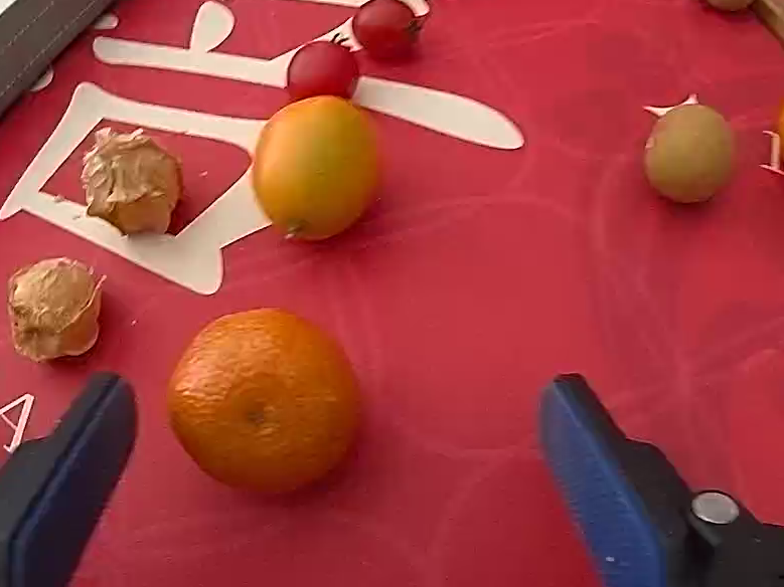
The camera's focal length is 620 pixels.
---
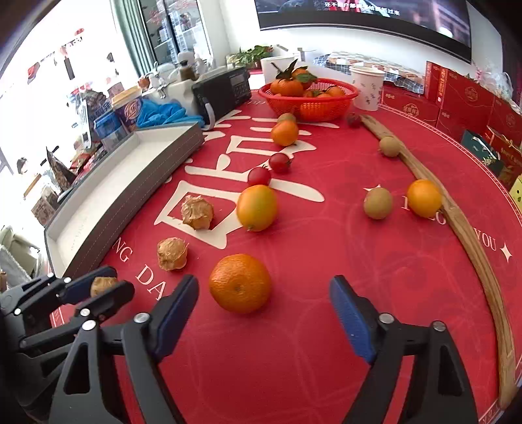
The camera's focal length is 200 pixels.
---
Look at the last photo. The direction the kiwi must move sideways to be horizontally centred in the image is left.
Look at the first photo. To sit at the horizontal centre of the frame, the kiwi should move left.
